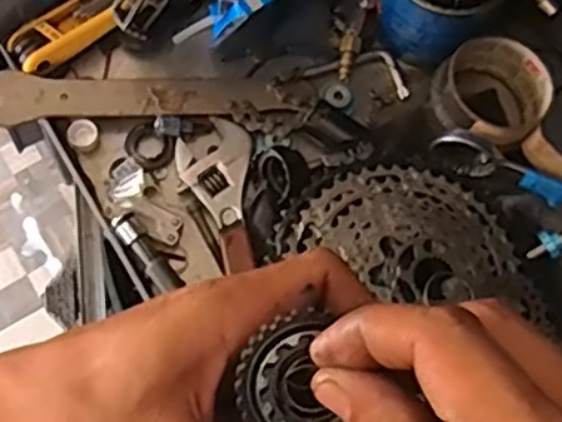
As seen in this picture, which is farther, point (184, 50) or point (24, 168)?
point (24, 168)

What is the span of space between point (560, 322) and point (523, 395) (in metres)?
0.426

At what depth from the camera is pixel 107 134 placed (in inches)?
24.29

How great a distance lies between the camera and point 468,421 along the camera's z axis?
0.606 ft

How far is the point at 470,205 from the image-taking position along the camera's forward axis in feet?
1.959

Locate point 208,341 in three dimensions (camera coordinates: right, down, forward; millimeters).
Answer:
(-24, 43, 254)

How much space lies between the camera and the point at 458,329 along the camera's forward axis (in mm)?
200

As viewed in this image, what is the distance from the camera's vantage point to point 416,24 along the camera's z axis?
59.8 centimetres

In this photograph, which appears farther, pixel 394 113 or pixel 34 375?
pixel 394 113

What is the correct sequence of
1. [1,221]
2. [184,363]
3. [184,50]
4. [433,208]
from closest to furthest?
[184,363], [433,208], [184,50], [1,221]

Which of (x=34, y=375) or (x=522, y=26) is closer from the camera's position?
(x=34, y=375)

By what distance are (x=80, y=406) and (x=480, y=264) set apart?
1.250 ft

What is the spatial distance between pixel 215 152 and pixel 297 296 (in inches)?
13.70

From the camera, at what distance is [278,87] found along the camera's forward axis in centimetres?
61.9

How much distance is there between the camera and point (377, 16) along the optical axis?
2.113 ft

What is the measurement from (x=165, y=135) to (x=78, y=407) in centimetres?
38.0

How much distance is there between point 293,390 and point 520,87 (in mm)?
457

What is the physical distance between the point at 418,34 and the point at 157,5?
8.14 inches

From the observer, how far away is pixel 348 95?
0.632 m

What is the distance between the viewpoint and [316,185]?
592 mm

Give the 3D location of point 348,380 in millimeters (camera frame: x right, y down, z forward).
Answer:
(20, 49, 229)

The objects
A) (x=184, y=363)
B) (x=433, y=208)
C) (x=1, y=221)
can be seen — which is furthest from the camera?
(x=1, y=221)

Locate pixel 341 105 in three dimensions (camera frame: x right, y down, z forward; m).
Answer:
(0.048, -0.085, 0.630)
